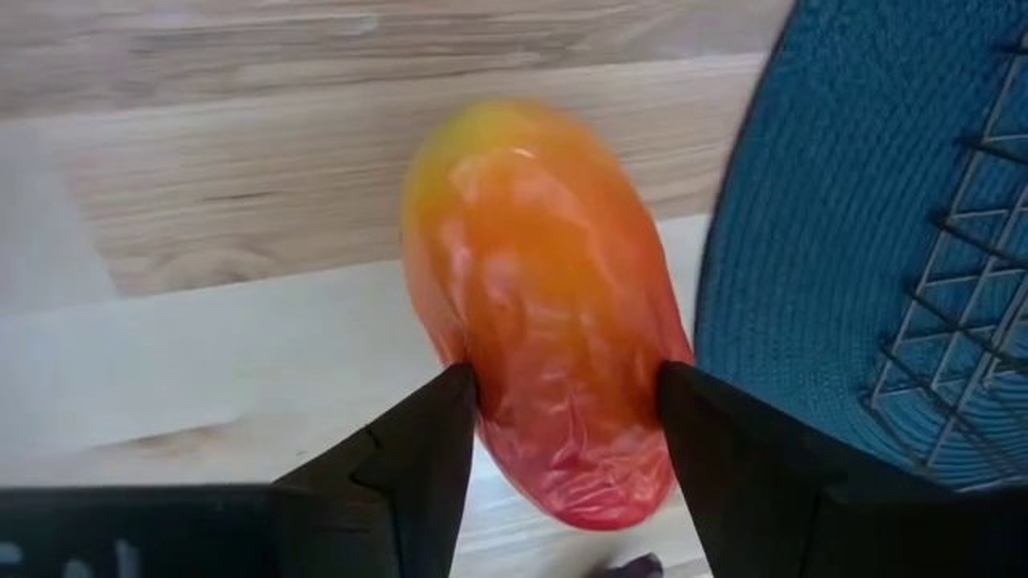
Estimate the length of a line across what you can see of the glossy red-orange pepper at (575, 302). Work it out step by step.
True size ≈ 4.6 cm
Opposite edges: (465, 360), (663, 258)
Size in the image = √((663 − 465)² + (360 − 258)²) = 223 px
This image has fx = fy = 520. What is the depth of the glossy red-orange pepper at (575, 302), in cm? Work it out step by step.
Depth = focal length × true size / size in the image = 520 × 4.6 / 223 = 10.7 cm
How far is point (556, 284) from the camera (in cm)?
9.9
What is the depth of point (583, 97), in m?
0.119
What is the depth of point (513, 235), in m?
0.099
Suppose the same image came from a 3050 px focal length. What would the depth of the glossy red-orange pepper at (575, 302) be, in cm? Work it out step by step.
Depth = focal length × true size / size in the image = 3050 × 4.6 / 223 = 62.9 cm
